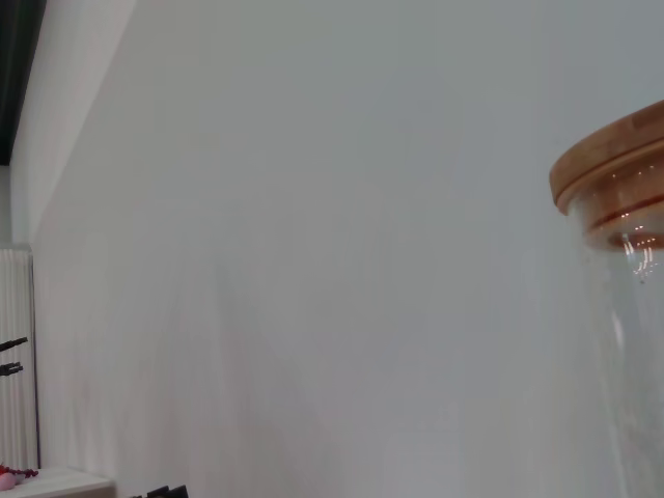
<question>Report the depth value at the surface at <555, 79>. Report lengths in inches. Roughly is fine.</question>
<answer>About 21 inches</answer>
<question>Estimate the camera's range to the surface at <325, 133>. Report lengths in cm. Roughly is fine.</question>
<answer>About 83 centimetres</answer>
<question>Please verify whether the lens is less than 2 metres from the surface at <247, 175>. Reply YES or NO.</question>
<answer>YES</answer>
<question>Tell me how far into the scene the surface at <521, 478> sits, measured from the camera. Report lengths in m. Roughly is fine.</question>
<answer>About 0.56 metres</answer>
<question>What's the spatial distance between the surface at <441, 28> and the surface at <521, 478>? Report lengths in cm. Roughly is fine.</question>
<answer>About 44 centimetres</answer>
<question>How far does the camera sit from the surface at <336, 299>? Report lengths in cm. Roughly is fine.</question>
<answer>About 80 centimetres</answer>
